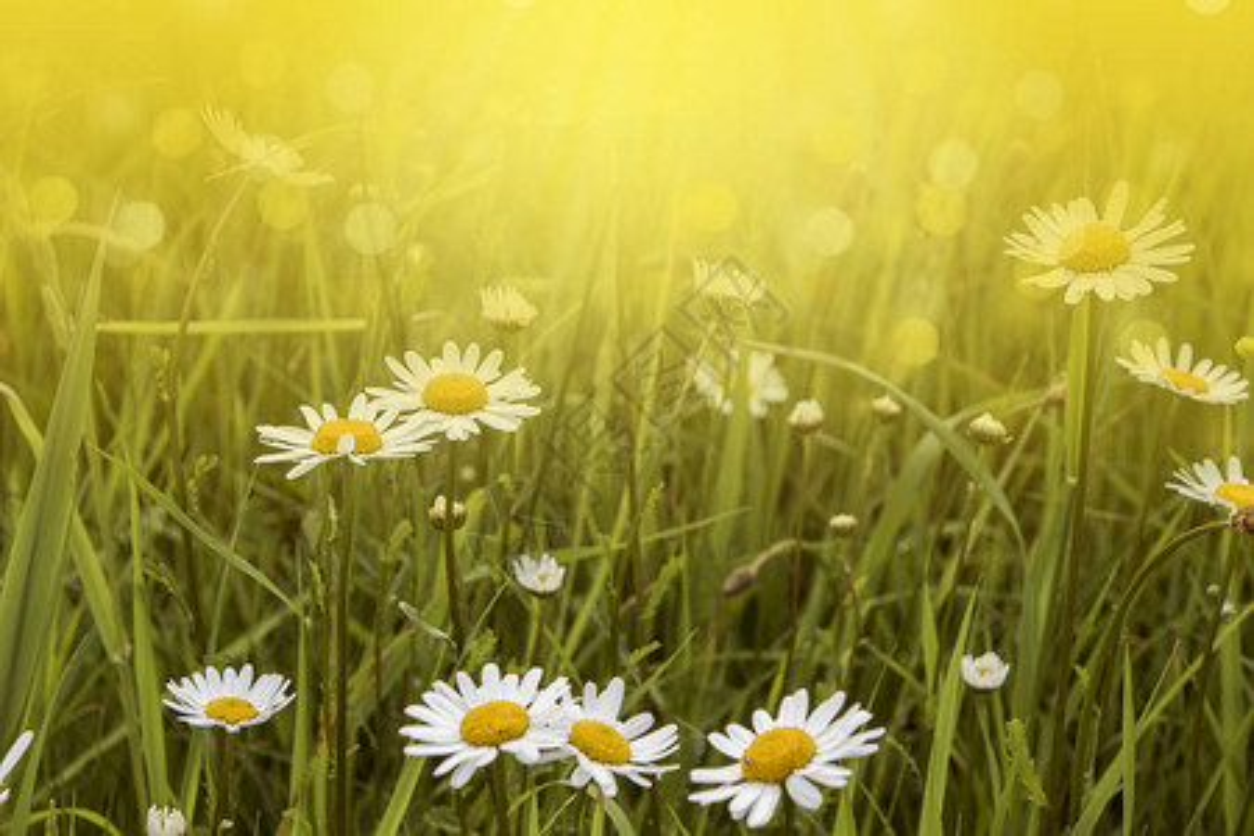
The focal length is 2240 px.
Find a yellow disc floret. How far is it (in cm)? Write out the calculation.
Pixel: (776, 753)
Opposite edges: (742, 770), (812, 739)
Size in the image = √((812 − 742)² + (770 − 739)²) = 77 px
Physical size ≈ 1.6 cm
Distance from the camera = focal length × physical size ÷ size in the image = 2240 × 1.6 ÷ 77 = 46.5 cm
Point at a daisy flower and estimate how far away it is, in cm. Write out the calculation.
Pixel: (787, 756)
Opposite edges: (689, 798), (870, 717)
Size in the image = √((870 − 689)² + (798 − 717)²) = 198 px
Physical size ≈ 4.1 cm
Distance from the camera = focal length × physical size ÷ size in the image = 2240 × 4.1 ÷ 198 = 46.4 cm
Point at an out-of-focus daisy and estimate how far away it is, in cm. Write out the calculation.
Pixel: (1099, 249)
Opposite edges: (1007, 243), (1191, 252)
Size in the image = √((1191 − 1007)² + (252 − 243)²) = 184 px
Physical size ≈ 4.7 cm
Distance from the camera = focal length × physical size ÷ size in the image = 2240 × 4.7 ÷ 184 = 57.2 cm
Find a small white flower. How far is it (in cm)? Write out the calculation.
Pixel: (341, 438)
Opposite edges: (266, 444), (424, 433)
Size in the image = √((424 − 266)² + (444 − 433)²) = 158 px
Physical size ≈ 3.8 cm
Distance from the camera = focal length × physical size ÷ size in the image = 2240 × 3.8 ÷ 158 = 53.9 cm
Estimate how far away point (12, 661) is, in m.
0.544
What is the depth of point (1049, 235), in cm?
58.3
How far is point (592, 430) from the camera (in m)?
0.771
